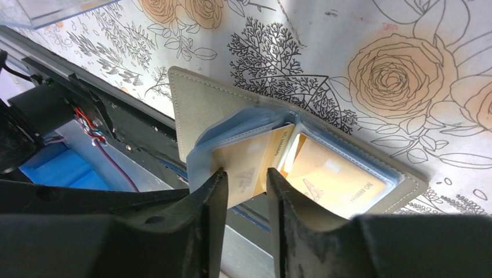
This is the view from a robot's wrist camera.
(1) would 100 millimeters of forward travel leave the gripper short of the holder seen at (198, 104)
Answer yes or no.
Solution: No
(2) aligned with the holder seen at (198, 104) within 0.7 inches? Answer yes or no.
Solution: No
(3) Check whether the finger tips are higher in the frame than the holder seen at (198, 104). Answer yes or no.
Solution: No
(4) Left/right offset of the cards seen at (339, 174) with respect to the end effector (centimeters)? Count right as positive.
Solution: +5.5
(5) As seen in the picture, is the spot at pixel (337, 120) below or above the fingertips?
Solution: Above
